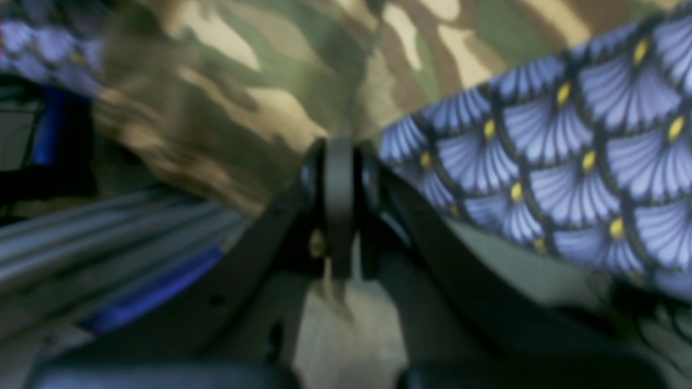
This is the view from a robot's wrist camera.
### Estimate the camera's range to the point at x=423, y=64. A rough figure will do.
13 cm

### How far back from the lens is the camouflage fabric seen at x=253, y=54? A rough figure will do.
15 cm

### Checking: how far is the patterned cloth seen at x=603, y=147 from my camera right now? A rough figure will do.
12 cm

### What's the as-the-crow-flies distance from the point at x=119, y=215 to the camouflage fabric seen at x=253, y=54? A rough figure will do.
20 cm

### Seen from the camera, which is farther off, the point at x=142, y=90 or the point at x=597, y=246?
the point at x=142, y=90

